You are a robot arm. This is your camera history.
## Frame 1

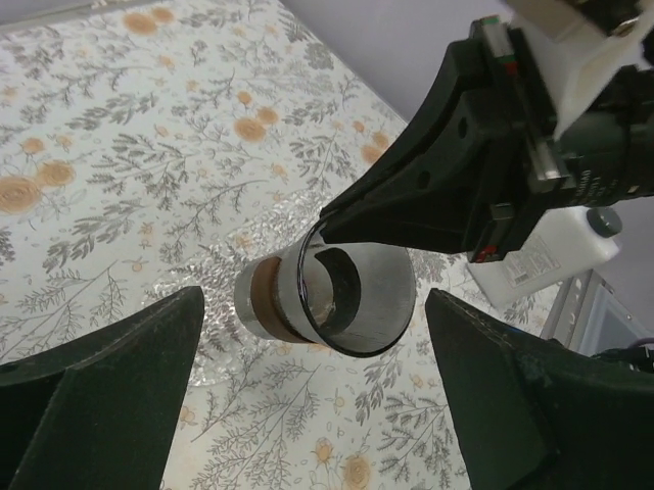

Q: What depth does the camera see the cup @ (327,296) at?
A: 27.2cm
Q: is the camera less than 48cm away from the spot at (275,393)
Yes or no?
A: yes
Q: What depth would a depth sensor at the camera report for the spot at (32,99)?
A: 41.1cm
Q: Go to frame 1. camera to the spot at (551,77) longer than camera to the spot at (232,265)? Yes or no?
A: no
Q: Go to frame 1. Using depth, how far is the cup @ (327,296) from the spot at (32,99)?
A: 38.3cm
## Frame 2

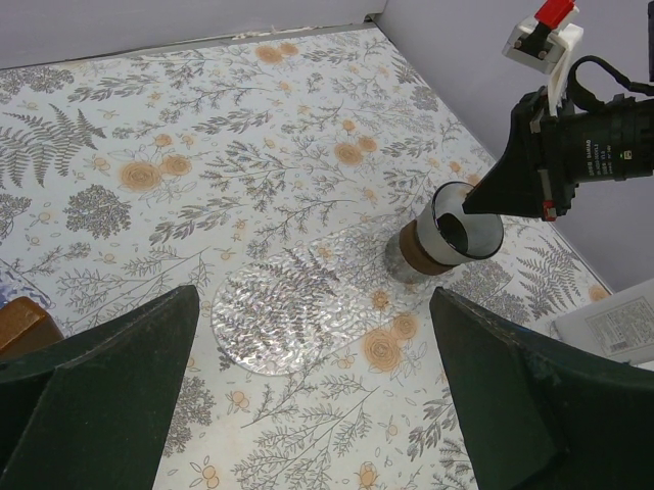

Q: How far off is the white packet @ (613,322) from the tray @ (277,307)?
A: 37.2cm
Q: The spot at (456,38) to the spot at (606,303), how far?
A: 48.1cm
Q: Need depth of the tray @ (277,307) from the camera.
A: 40.2cm
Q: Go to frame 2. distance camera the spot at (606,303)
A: 44.6cm
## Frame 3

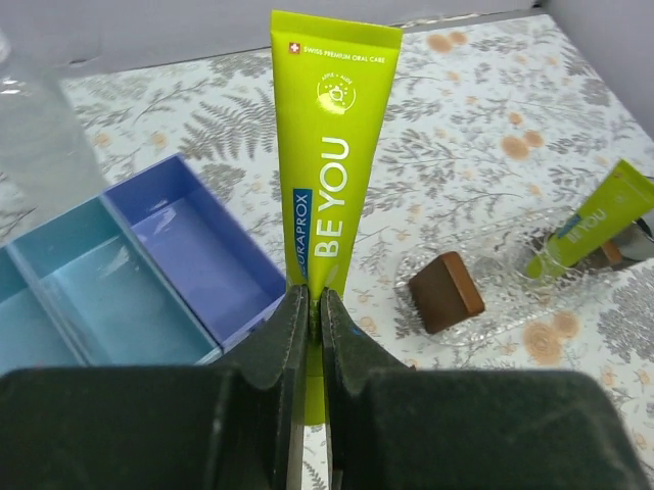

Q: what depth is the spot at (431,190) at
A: 48.4cm
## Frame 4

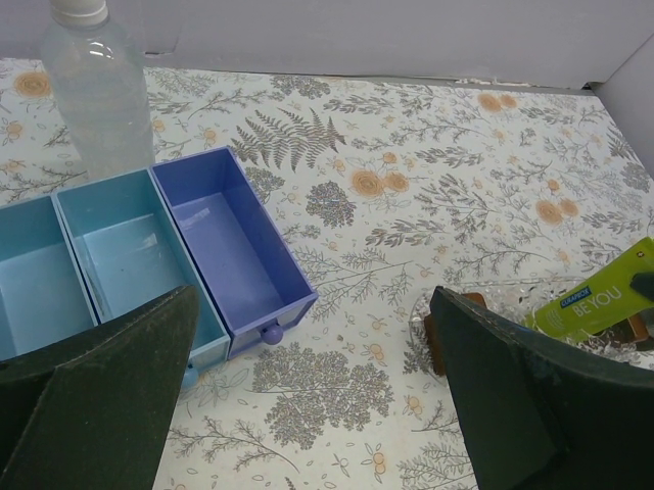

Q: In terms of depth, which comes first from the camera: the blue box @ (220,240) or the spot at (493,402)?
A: the spot at (493,402)
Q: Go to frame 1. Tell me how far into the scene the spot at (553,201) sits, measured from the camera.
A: 15.9cm
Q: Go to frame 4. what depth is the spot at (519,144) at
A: 59.4cm
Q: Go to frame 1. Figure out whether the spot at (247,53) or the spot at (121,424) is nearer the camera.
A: the spot at (121,424)
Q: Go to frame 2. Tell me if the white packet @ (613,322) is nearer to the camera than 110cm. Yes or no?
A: yes
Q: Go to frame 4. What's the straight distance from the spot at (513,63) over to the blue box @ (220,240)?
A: 57.9cm
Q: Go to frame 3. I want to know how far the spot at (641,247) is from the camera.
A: 38.2cm
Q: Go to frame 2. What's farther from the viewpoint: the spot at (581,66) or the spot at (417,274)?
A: the spot at (581,66)
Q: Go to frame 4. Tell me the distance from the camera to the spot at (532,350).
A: 8.6cm
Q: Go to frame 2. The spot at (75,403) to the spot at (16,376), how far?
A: 1.3cm
